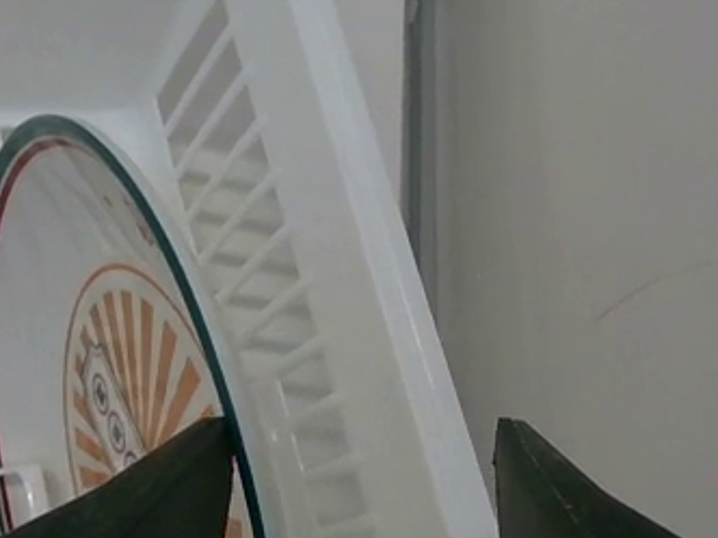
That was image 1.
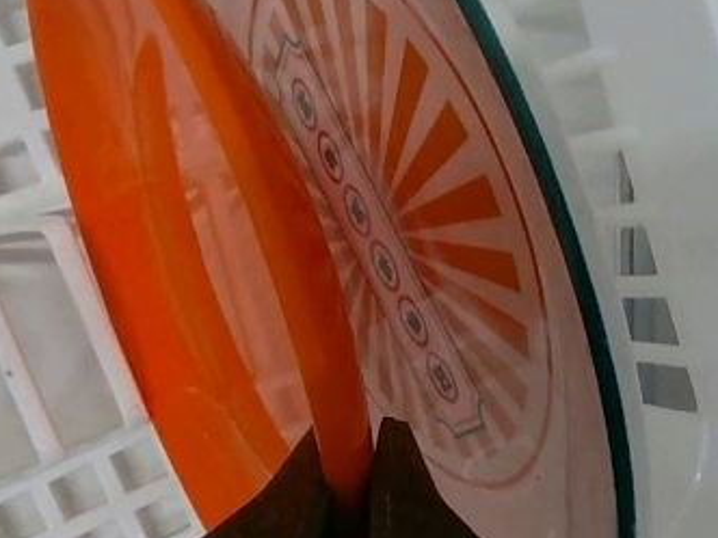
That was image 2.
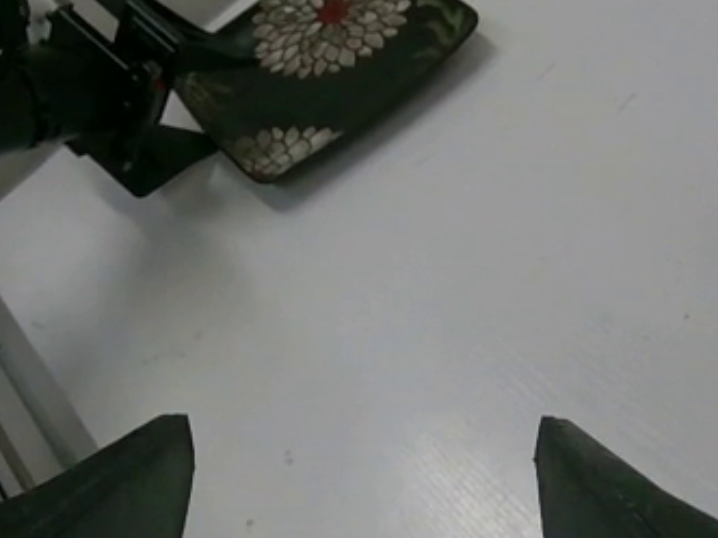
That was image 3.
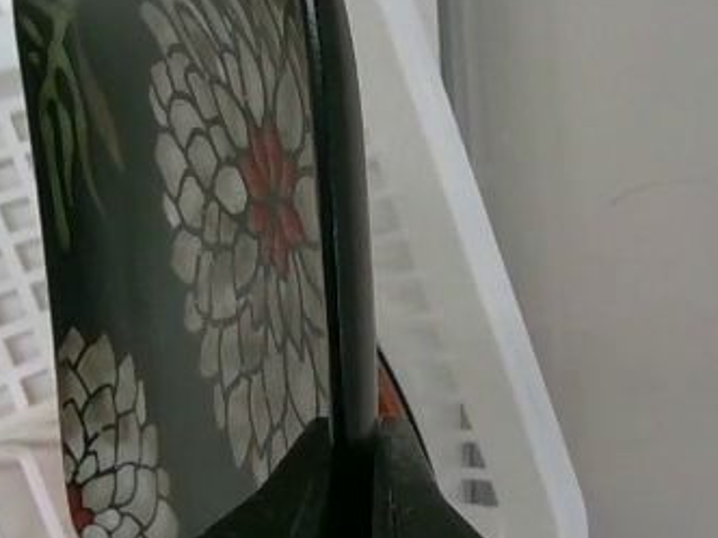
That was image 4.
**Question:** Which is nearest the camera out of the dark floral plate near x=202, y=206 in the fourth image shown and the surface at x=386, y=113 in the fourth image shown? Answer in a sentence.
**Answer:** Comparing the dark floral plate near x=202, y=206 in the fourth image shown and the surface at x=386, y=113 in the fourth image shown, the smaller distance from the camera belongs to the dark floral plate near x=202, y=206 in the fourth image shown.

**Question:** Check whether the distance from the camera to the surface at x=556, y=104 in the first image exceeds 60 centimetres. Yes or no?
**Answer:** no

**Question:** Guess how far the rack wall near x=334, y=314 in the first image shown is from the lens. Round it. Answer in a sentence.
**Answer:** Relative to the camera, the rack wall near x=334, y=314 in the first image shown sits at a depth of 27 centimetres.

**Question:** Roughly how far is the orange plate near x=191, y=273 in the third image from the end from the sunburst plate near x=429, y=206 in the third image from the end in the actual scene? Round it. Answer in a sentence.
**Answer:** The distance from the orange plate near x=191, y=273 in the third image from the end to the sunburst plate near x=429, y=206 in the third image from the end is 6 centimetres.

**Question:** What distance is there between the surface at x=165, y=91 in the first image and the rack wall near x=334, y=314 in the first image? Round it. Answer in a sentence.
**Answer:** The 3D distance between the surface at x=165, y=91 in the first image and the rack wall near x=334, y=314 in the first image comes to 15 centimetres.

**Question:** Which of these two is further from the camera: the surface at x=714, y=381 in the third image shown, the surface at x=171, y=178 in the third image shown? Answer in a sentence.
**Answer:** Checking the surface at x=714, y=381 in the third image shown against the surface at x=171, y=178 in the third image shown, the farther from the camera turns out to be the surface at x=171, y=178 in the third image shown.

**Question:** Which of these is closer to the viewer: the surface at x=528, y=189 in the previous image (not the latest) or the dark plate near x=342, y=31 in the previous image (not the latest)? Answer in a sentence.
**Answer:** The surface at x=528, y=189 in the previous image (not the latest) and the dark plate near x=342, y=31 in the previous image (not the latest) differ in depth, and the closer of them is the surface at x=528, y=189 in the previous image (not the latest).

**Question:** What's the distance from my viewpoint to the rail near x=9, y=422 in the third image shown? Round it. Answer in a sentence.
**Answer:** The rail near x=9, y=422 in the third image shown has a depth from the camera of 57 centimetres.

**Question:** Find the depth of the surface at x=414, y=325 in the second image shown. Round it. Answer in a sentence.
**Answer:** Along the camera's viewing axis, the surface at x=414, y=325 in the second image shown is 19 centimetres out.

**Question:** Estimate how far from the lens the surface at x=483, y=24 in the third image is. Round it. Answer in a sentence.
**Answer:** By my estimate, the surface at x=483, y=24 in the third image is 61 centimetres from the camera.

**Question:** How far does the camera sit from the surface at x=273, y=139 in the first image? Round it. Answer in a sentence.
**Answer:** Relative to the camera, the surface at x=273, y=139 in the first image sits at a depth of 29 centimetres.

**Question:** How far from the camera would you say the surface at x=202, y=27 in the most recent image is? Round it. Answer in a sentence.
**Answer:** The z-distance from the camera to the surface at x=202, y=27 in the most recent image is 18 centimetres.

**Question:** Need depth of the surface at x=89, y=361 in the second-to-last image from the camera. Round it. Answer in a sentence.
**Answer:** The camera sees the surface at x=89, y=361 in the second-to-last image at a depth of 57 centimetres.

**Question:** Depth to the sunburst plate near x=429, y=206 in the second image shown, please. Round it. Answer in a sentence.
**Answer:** The sunburst plate near x=429, y=206 in the second image shown has a depth from the camera of 16 centimetres.

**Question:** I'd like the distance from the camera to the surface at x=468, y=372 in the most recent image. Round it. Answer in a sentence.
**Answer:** The surface at x=468, y=372 in the most recent image has a depth from the camera of 39 centimetres.

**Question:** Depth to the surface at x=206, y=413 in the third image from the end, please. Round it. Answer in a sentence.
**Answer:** Measured from the camera, the surface at x=206, y=413 in the third image from the end is 21 centimetres away.

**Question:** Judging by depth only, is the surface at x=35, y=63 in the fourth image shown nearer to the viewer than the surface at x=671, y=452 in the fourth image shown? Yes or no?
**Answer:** yes

